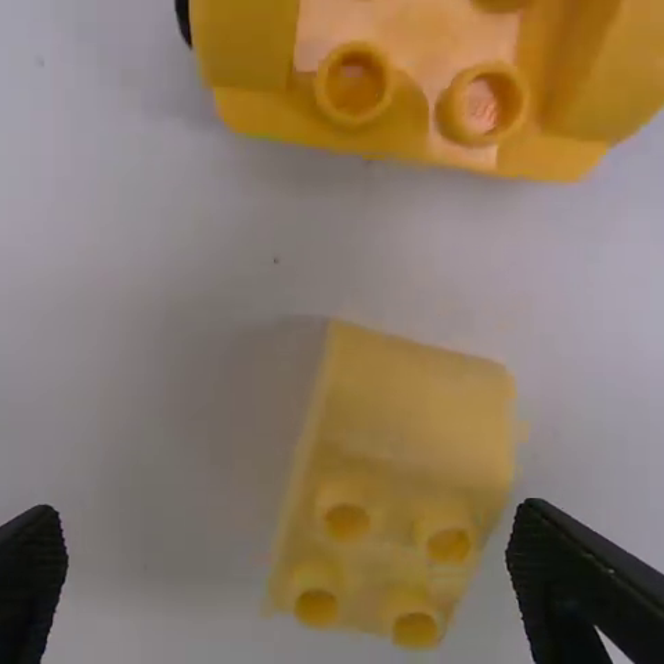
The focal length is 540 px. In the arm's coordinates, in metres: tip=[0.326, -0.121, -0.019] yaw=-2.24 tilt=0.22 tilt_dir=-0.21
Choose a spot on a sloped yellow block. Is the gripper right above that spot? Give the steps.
Sloped yellow block: at (399, 458)
Going straight down, the gripper lands at: (288, 533)
Error right in the image ≈ 0.017 m
Error up in the image ≈ 0.019 m
Image right, in the arm's axes = (cos(yaw), sin(yaw)) = (cos(-2.24), sin(-2.24)) = (-0.620, -0.784)
Image up, in the arm's axes = (-sin(yaw), cos(yaw)) = (0.784, -0.620)
Move = error right × image right + error up × image up = 0.017 × (-0.620, -0.784) + 0.019 × (0.784, -0.620) = (0.004, -0.025) m
Target = tip + move = (0.326, -0.121) + (0.004, -0.025) = (0.330, -0.146) m
Distance to move = √(0.004² + (-0.025)²) = 0.025 m
Lined up (within 0.02 m)? 0.025 ≥ 0.02, so no
